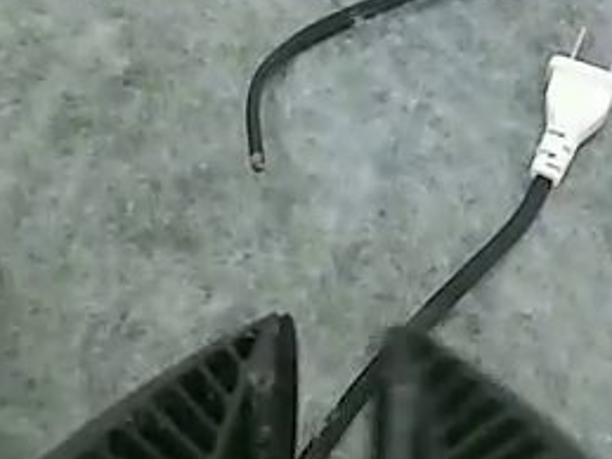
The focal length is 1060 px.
From the lens, the flat white two-prong plug at (580, 100) is about 309 millimetres away.
From the camera's viewpoint, the closer of the spot at pixel (327, 48) and the spot at pixel (60, 386) is the spot at pixel (60, 386).
As the crow flies, the flat white two-prong plug at (580, 100) to the spot at pixel (417, 43) is 52 millimetres.
A string stretched from the spot at pixel (60, 386) to the spot at pixel (190, 299) would measure 35 millimetres.
Straight-line distance, the spot at pixel (291, 190) to the spot at pixel (587, 126): 96 millimetres.
Looking through the camera, the spot at pixel (126, 256) is about 251 millimetres away.
The distance between the lens and the spot at pixel (291, 190) is 273 millimetres.
